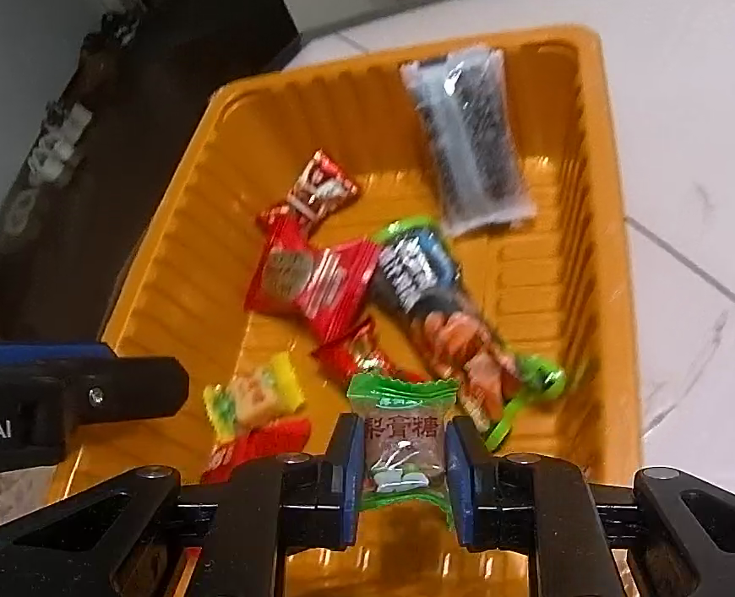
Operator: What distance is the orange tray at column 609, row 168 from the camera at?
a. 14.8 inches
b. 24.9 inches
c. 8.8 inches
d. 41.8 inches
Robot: c
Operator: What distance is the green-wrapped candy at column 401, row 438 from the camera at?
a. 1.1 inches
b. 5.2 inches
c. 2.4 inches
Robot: b
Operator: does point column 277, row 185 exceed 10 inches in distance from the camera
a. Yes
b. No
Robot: a
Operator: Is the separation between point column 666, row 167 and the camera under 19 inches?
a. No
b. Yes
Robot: b
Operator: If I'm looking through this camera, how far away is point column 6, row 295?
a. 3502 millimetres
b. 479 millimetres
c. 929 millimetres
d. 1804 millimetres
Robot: d
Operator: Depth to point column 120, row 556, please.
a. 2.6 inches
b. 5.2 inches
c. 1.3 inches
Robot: a
